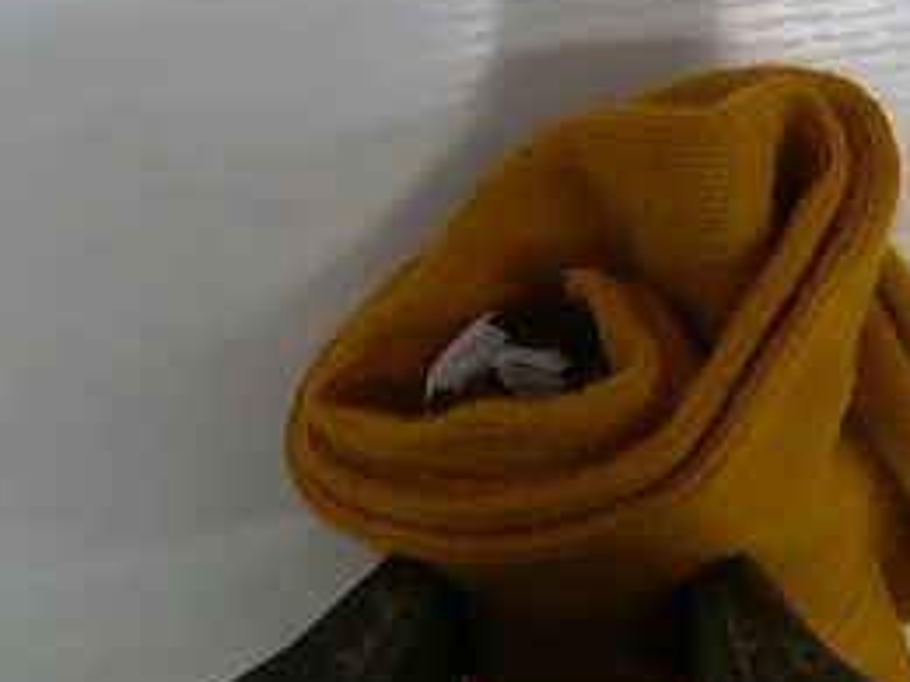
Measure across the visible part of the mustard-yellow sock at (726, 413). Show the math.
Real size ~ 6.0 cm
Edge pixels: (478, 662), (891, 249)
Apparent size = sqrt((891 - 478)**2 + (662 - 249)**2) = 584 px
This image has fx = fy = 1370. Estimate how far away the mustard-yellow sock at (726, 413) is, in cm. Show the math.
Depth = focal length * real size / apparent size = 1370 * 6.0 / 584 = 14.1 cm
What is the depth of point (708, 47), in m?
0.14
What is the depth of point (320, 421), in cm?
13.9
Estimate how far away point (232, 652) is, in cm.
16.8
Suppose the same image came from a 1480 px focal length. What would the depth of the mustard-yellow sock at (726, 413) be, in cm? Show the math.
Depth = focal length * real size / apparent size = 1480 * 6.0 / 584 = 15.2 cm
